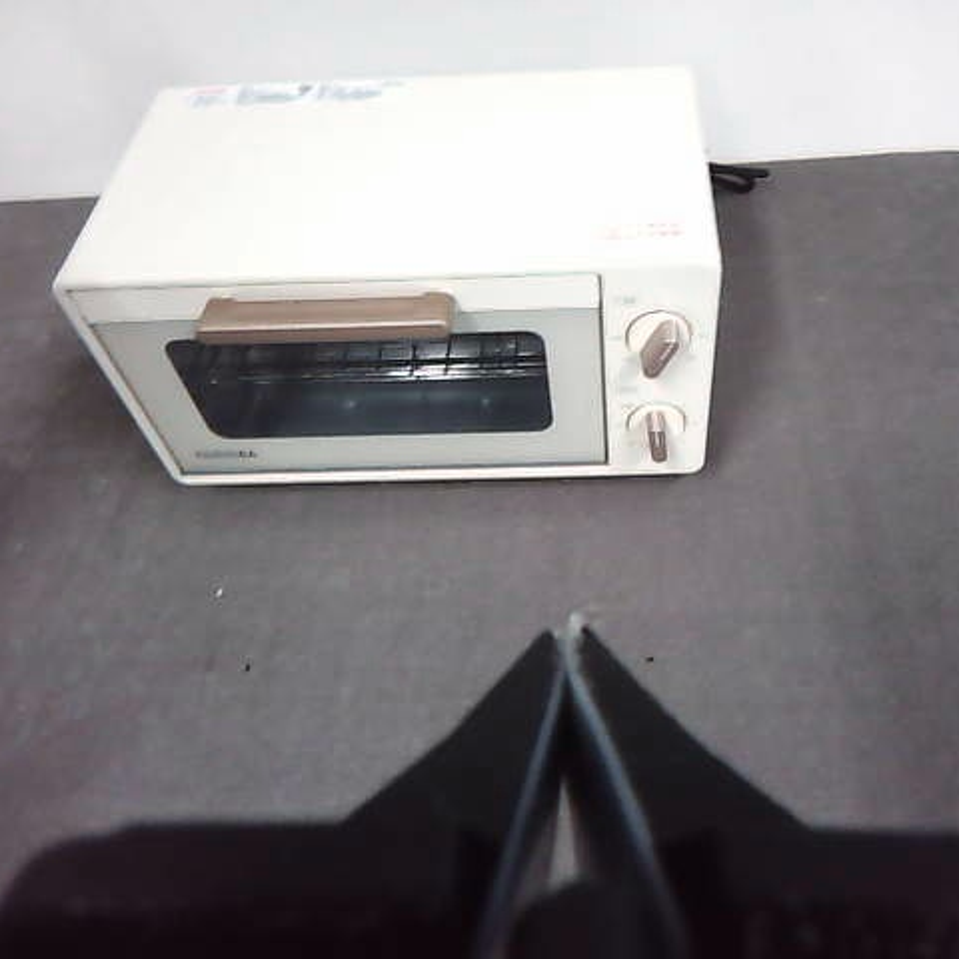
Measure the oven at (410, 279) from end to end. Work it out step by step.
Physical size ≈ 35.3 cm
Edges: (54, 291), (719, 270)
Size in pixels = √((719 − 54)² + (291 − 270)²) = 665 px
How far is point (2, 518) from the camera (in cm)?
63.2
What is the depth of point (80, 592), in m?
0.593
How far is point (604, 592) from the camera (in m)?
0.586
